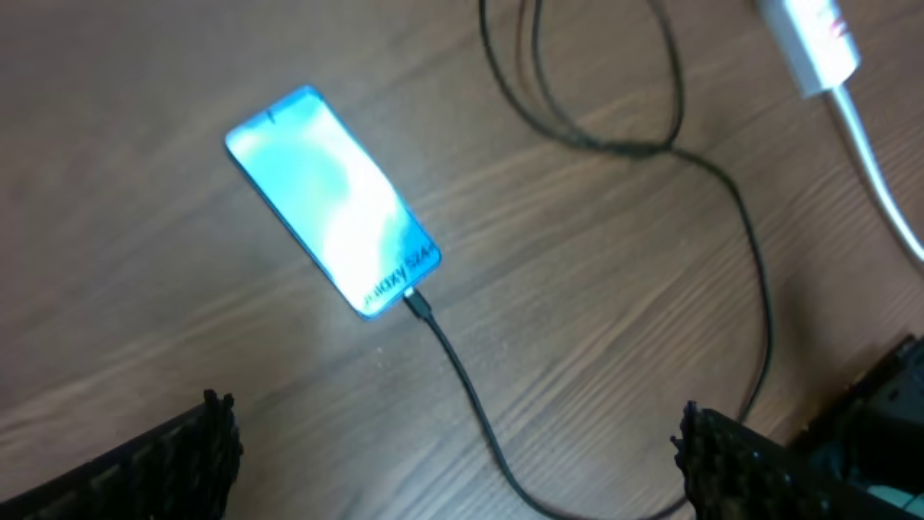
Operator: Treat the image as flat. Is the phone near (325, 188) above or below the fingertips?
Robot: Above
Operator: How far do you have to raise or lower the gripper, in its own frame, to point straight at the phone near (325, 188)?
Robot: Down 0.027 meters
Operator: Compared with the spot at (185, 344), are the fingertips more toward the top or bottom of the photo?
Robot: Bottom
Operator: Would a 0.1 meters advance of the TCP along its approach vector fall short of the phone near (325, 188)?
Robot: Yep
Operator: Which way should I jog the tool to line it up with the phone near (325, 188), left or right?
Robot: Left
